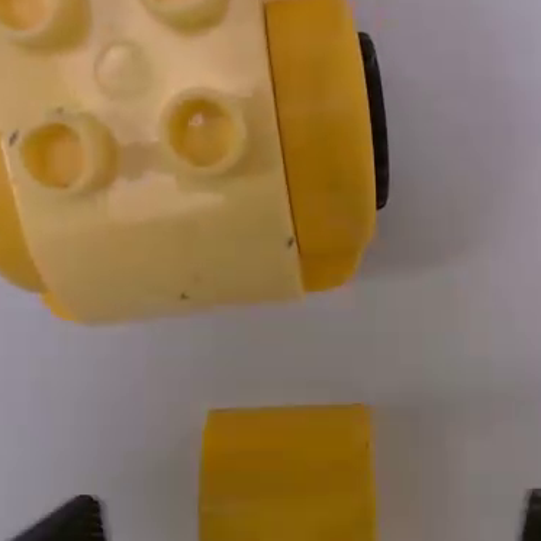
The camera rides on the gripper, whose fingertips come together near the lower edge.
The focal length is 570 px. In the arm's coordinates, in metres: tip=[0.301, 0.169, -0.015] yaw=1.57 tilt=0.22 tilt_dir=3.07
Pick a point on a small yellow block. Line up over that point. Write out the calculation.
Small yellow block: at (287, 461)
Where the gripper would land: (311, 524)
Offset right in the image ≈ -0.004 m
Offset up in the image ≈ 0.008 m
Image right, in the arm's axes = (cos(yaw), sin(yaw)) = (cos(1.57), sin(1.57)) = (0.001, 1.000)
Image up, in the arm's axes = (-sin(yaw), cos(yaw)) = (-1.000, 0.001)
Move = offset right * image right + offset up * image up = -0.004 * (0.001, 1.000) + 0.008 * (-1.000, 0.001) = (-0.008, -0.004) m
New position = tip + move = (0.301, 0.169) + (-0.008, -0.004) = (0.293, 0.165) m
Distance to move = sqrt((-0.008)^2 + (-0.004)^2) = 0.009 m
Lined up before moving (within 0.02 m)? 0.009 < 0.02, so yes
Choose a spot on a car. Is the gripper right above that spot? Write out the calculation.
Car: at (160, 237)
Where the gripper would land: (311, 524)
Offset right in the image ≈ -0.017 m
Offset up in the image ≈ 0.050 m
Image right, in the arm's axes = (cos(yaw), sin(yaw)) = (cos(1.57), sin(1.57)) = (0.001, 1.000)
Image up, in the arm's axes = (-sin(yaw), cos(yaw)) = (-1.000, 0.001)
Move = offset right * image right + offset up * image up = -0.017 * (0.001, 1.000) + 0.050 * (-1.000, 0.001) = (-0.050, -0.017) m
New position = tip + move = (0.301, 0.169) + (-0.050, -0.017) = (0.251, 0.152) m
Distance to move = sqrt((-0.050)^2 + (-0.017)^2) = 0.053 m
Lined up (within 0.02 m)? 0.053 >= 0.02, so no
